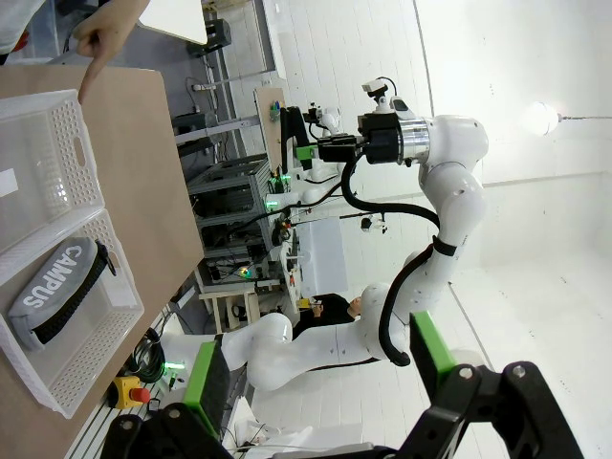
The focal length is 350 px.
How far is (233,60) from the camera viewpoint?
360.0cm

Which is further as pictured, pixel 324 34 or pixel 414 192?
pixel 414 192

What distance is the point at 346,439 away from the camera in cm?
119.9

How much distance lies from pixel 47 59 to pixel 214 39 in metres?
2.061

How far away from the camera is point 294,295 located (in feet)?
8.463

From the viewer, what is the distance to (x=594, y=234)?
3910mm

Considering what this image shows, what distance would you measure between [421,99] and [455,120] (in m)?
3.439

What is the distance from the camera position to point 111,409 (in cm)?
67.1

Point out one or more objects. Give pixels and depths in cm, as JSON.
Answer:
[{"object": "pouch", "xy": [54, 291], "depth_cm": 40.4}]

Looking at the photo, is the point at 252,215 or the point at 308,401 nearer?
the point at 252,215

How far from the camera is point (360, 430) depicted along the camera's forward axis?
4.089ft

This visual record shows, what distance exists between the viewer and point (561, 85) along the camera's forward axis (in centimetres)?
321.3

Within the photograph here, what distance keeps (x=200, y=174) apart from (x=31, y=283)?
260.5cm

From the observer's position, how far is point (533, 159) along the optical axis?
12.056 feet

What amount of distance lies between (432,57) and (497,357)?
10.587 feet

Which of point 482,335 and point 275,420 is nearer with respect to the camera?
point 275,420

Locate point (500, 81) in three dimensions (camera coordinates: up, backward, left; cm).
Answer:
(178.8, -335.0, -225.1)

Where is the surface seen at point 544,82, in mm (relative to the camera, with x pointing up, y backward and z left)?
(1856, -3248, -2888)
